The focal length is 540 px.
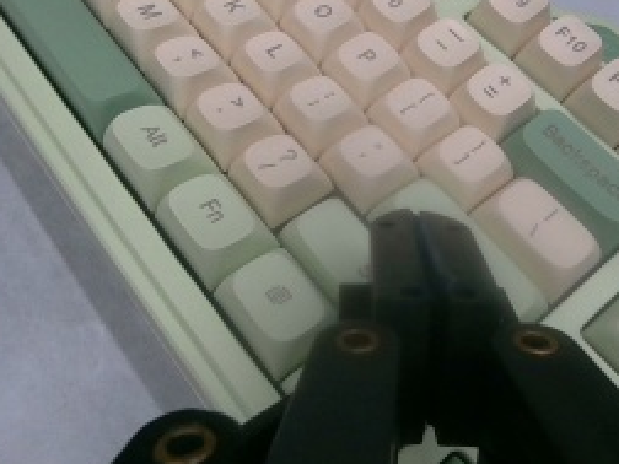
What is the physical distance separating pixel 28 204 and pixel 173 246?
1.98 inches

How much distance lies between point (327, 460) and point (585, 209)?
0.301ft

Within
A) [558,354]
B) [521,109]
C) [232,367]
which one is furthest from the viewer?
[521,109]

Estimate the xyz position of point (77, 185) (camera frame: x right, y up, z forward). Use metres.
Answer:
(-0.052, 0.010, 0.126)

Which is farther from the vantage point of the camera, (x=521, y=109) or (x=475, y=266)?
(x=521, y=109)

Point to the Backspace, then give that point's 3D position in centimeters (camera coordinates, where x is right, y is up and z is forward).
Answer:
(573, 170), at (6.2, 1.4, 11.9)

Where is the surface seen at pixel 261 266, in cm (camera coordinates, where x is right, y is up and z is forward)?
(-0.9, -0.7, 10.8)

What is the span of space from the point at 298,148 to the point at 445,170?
0.034 metres

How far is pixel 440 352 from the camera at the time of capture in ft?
0.250

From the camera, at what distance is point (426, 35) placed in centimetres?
13.8

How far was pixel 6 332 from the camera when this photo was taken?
0.129 metres

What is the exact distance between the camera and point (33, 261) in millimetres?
137

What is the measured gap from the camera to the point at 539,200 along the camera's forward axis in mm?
116

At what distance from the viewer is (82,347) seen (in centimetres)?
12.8

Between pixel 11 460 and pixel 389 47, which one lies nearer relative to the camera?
pixel 11 460

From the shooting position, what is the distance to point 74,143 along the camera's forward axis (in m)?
0.130

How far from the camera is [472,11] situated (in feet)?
0.491

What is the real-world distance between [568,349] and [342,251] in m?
0.052
